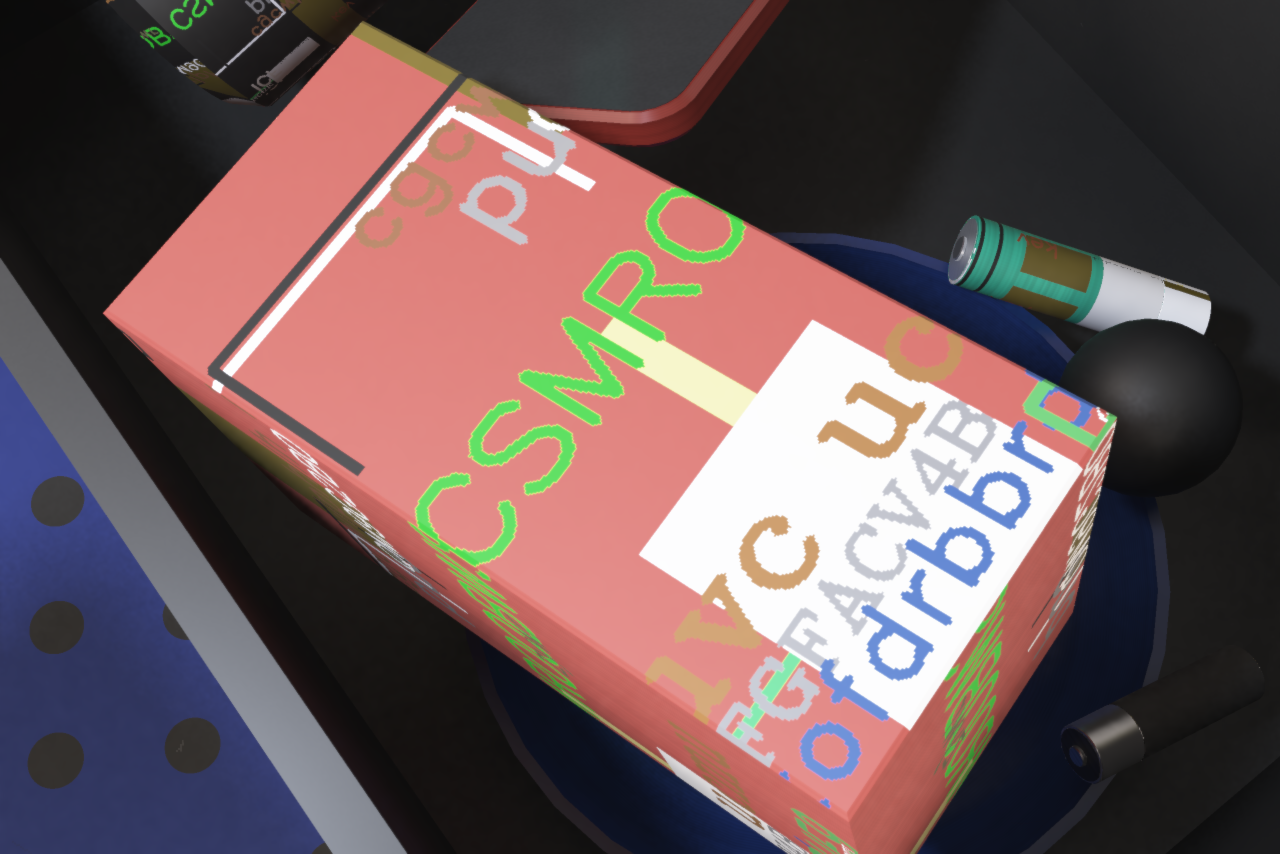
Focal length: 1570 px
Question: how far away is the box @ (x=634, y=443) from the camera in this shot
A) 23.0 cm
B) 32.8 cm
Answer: A

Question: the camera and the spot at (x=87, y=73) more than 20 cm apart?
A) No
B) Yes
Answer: B

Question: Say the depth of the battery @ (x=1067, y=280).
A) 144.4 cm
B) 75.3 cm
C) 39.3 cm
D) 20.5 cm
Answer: C

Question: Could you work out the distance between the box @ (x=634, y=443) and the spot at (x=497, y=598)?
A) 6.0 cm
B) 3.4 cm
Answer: B

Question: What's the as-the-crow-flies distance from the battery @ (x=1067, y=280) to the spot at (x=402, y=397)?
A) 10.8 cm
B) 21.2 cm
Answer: B

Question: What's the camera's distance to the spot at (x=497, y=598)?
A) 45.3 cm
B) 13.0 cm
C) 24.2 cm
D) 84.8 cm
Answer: C

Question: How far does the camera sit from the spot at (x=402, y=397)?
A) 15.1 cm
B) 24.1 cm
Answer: B

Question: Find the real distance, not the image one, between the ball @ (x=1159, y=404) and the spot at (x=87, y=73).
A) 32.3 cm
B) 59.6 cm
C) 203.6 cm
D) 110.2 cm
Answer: A

